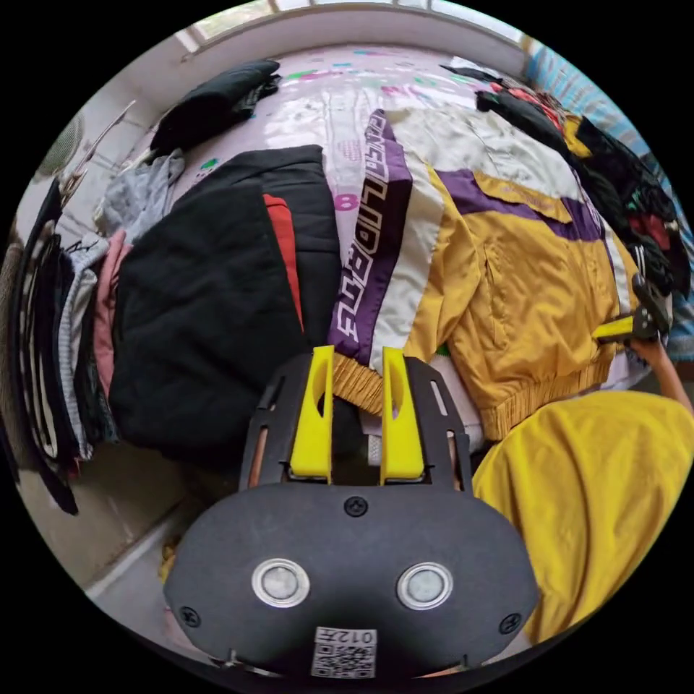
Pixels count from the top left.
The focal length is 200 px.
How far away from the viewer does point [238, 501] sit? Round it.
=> 2 in.
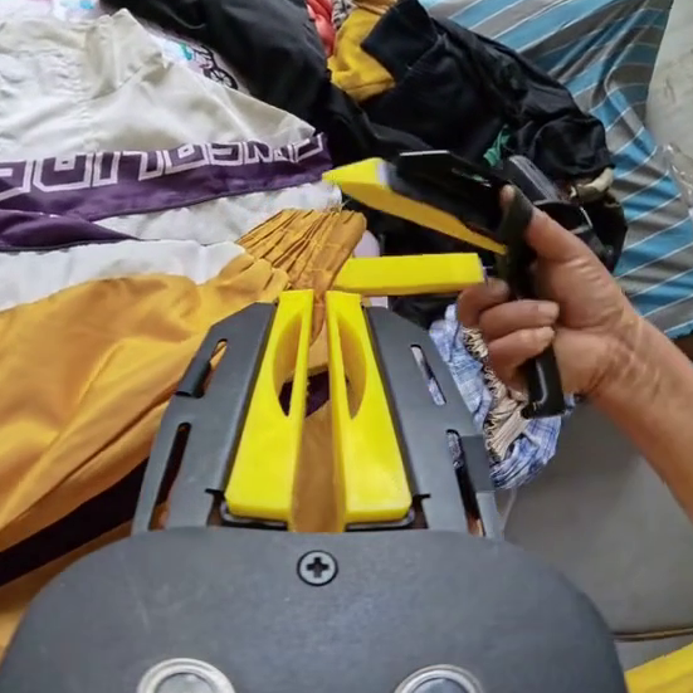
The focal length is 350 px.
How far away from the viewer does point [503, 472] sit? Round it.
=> 22 in.
